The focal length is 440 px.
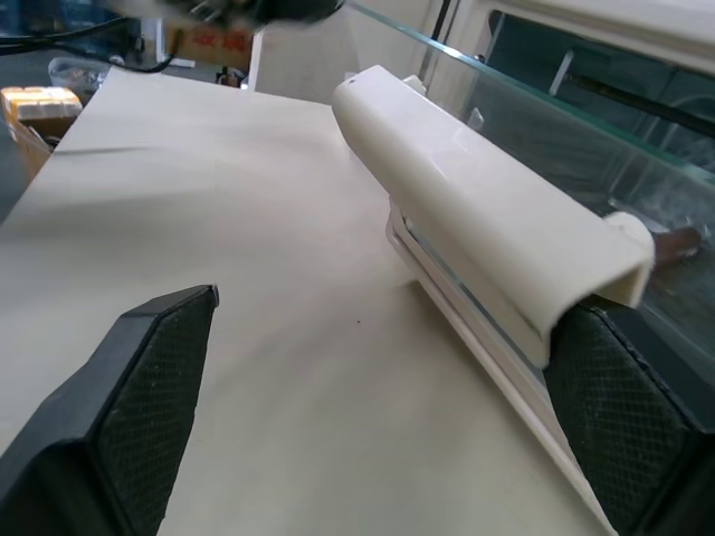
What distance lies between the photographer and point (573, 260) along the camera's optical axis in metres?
0.08

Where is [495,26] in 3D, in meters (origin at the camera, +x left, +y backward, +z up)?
(-0.078, -0.237, 0.132)

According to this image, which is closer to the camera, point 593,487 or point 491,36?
point 593,487

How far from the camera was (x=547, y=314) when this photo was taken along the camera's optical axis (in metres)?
0.08

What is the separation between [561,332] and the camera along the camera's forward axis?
8.0 centimetres

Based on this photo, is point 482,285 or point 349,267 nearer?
point 482,285

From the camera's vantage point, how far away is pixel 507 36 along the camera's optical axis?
0.770 ft

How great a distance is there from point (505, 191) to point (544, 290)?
0.077 ft

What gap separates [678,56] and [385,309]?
0.20 meters

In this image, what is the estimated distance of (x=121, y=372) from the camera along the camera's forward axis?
6.3 centimetres

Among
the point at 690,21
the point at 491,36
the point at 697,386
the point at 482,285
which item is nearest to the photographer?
the point at 697,386

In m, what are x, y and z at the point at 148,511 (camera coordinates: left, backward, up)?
(0.031, -0.066, -0.037)

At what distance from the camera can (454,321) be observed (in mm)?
260

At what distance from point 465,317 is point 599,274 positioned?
0.582 ft

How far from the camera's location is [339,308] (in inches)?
11.43

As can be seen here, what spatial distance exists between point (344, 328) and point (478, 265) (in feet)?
0.63

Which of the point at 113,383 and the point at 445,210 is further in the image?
the point at 445,210

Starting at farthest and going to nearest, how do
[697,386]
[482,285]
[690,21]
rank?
[690,21] > [482,285] > [697,386]

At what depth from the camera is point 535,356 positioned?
90 mm

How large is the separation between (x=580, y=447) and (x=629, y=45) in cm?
16.5

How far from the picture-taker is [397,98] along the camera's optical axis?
130 millimetres

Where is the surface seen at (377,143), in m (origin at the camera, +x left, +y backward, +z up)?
(-0.007, -0.121, 0.034)
